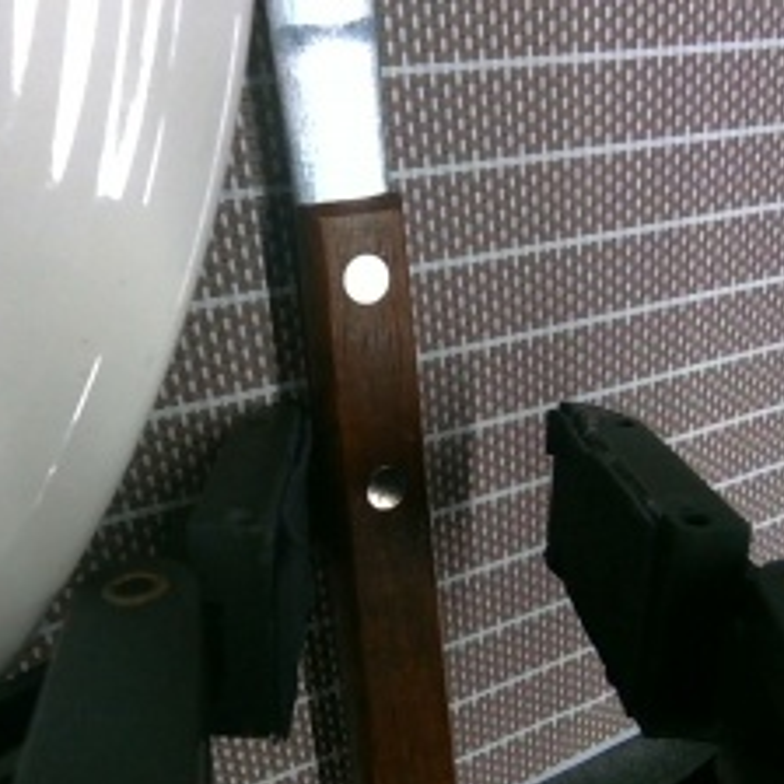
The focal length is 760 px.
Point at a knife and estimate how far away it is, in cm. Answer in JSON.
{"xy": [337, 47], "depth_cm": 7.4}
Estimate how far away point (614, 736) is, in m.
0.156
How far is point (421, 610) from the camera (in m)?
0.092
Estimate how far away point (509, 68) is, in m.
0.103
